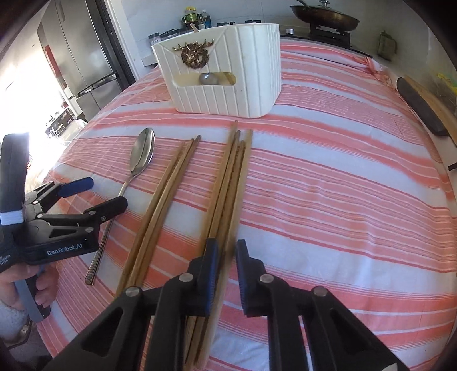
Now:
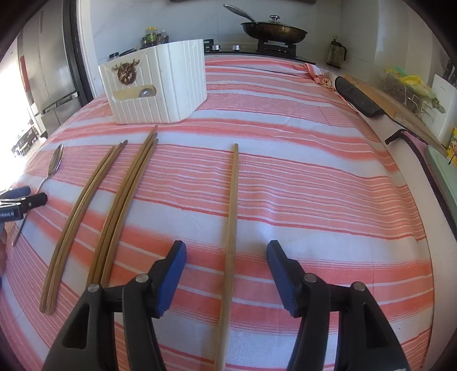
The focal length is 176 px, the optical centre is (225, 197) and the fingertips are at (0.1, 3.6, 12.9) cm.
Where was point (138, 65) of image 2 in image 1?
[212, 46]
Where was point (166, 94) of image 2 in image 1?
[249, 84]
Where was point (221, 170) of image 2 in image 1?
[323, 191]
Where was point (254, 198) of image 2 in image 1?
[358, 229]
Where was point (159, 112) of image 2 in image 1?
[237, 104]
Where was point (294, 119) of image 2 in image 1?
[376, 130]
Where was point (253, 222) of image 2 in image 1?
[359, 256]
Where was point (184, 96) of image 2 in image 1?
[267, 88]
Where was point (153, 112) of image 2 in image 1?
[229, 103]
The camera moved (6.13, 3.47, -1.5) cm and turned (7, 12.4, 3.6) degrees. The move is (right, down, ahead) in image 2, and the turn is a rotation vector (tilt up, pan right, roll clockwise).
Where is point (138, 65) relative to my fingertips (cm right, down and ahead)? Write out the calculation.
Same point in image 1: (212, 46)
Lens distortion: too large to triangulate
Depth by eye ≈ 16.5 cm
Right of the camera ≈ -11.7 cm
Down from the camera ≈ -17.9 cm
From the fingertips = (right, down, depth) − fingertips = (-11.7, -17.9, 16.5) − (0.1, 3.6, 12.9) = (-11.8, -21.5, 3.6) cm
Between the fingers? no
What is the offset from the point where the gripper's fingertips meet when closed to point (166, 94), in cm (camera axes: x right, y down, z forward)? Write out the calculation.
Same point in image 1: (249, 84)
Lens distortion: too large to triangulate
Depth by eye ≈ 20.1 cm
Right of the camera ≈ -8.0 cm
Down from the camera ≈ -14.1 cm
From the fingertips = (right, down, depth) − fingertips = (-8.0, -14.1, 20.1) − (0.1, 3.6, 12.9) = (-8.1, -17.7, 7.2) cm
Between the fingers? no
